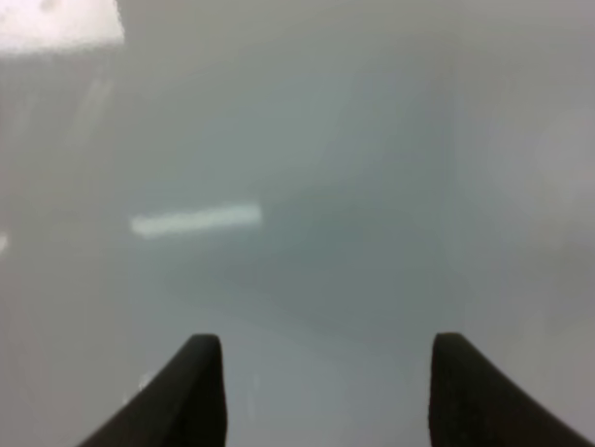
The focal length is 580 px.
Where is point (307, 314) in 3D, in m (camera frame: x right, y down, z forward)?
(0.015, 0.136, 0.873)

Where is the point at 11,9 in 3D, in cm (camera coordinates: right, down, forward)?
(-38.8, -29.0, 80.3)

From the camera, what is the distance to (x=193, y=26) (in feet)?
2.680

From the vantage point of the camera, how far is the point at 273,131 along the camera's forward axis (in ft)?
2.748

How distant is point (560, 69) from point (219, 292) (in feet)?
1.922

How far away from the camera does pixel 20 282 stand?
0.848 m

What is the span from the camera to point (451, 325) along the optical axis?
88.6 cm

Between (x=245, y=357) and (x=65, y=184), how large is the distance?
360 mm

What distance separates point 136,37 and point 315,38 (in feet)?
0.813

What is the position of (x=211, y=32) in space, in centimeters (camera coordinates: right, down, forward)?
(-12.0, -26.4, 81.9)

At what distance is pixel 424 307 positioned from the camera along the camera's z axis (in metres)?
0.880

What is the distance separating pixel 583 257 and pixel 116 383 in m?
0.720

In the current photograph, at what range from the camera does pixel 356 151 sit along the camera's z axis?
2.776 feet

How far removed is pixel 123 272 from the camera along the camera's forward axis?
85.2 centimetres

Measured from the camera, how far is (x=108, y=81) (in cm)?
82.1

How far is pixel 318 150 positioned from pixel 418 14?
23.3 cm

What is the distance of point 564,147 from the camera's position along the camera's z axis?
859 mm

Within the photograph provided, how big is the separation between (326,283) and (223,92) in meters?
0.313
